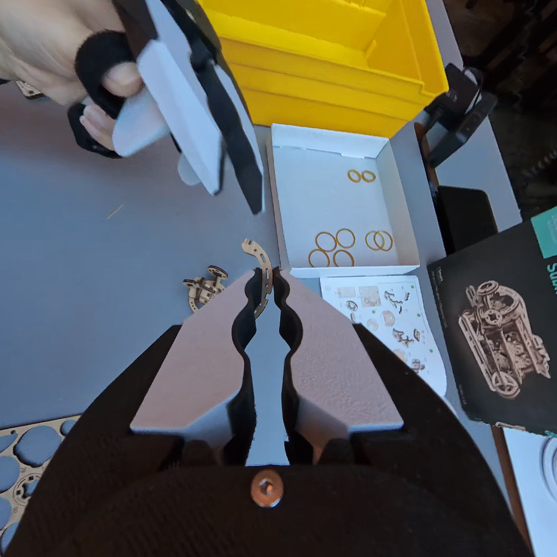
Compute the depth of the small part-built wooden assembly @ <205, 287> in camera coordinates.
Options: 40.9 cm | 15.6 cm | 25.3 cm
25.3 cm
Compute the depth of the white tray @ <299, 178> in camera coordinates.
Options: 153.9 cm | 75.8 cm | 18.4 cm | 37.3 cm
37.3 cm
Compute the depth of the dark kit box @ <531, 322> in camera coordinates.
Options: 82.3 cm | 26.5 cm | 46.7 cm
26.5 cm
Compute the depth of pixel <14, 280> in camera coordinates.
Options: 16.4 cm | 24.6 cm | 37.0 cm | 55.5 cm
24.6 cm
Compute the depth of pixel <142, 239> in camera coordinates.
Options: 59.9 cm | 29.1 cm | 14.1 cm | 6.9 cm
29.1 cm
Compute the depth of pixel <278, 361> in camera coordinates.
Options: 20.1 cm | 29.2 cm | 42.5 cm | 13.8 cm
29.2 cm
